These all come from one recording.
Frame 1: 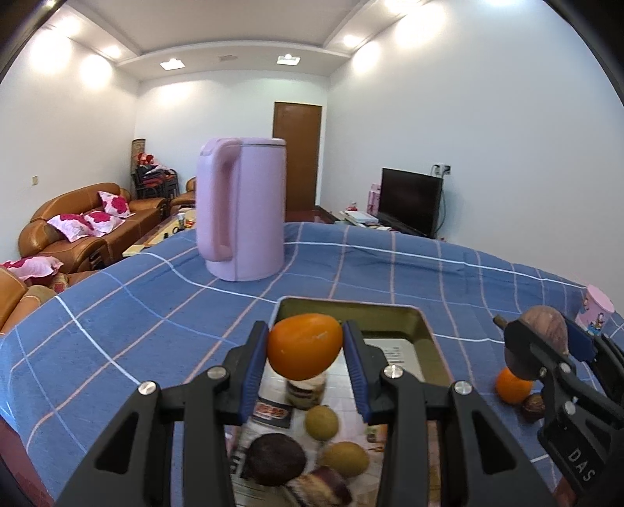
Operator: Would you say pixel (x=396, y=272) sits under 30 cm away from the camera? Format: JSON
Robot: {"result": false}
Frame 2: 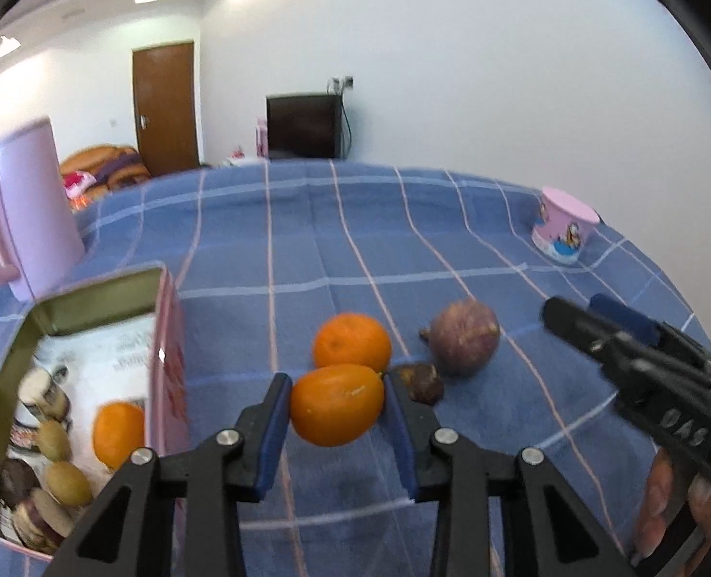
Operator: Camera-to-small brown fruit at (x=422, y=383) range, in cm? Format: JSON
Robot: {"result_cm": 14.2}
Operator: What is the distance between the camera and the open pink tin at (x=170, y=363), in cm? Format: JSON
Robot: {"result_cm": 13.7}
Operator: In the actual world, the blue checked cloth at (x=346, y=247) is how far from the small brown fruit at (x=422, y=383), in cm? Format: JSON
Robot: {"result_cm": 19.6}
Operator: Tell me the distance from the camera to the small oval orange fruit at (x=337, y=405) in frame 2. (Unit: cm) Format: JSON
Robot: {"result_cm": 10.1}
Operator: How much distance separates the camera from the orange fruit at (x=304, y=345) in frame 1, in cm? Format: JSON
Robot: {"result_cm": 10.4}
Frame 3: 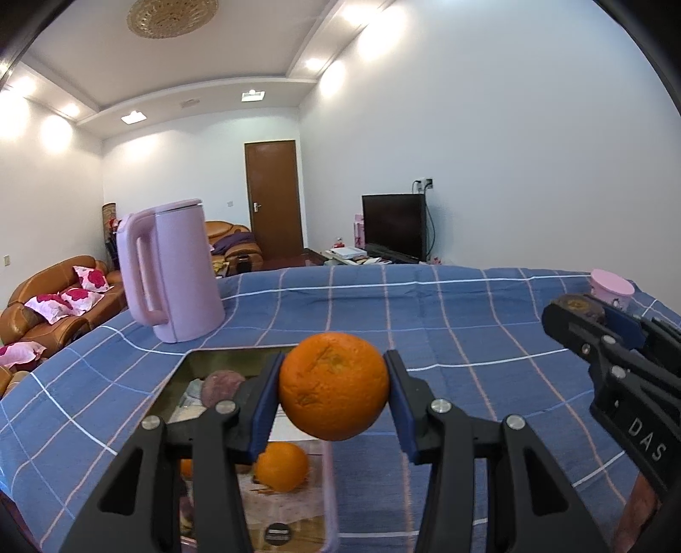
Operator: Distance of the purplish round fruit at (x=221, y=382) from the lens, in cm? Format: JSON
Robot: {"result_cm": 19.8}
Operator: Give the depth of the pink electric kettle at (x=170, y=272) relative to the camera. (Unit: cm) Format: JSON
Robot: {"result_cm": 32.4}
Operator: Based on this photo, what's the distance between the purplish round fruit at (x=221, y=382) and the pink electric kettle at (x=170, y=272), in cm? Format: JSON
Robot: {"result_cm": 21.6}
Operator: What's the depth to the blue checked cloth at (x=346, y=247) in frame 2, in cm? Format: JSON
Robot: {"result_cm": 30.9}
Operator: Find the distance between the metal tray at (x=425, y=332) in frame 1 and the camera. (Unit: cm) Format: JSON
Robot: {"result_cm": 20.1}
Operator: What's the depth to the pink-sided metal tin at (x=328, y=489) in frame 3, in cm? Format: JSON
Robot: {"result_cm": 10.7}
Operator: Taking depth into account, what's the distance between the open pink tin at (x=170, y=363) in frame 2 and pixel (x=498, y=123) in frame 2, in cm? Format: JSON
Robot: {"result_cm": 123.5}
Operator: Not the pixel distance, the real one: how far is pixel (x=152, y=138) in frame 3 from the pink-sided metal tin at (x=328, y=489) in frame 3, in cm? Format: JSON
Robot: {"result_cm": 480.7}
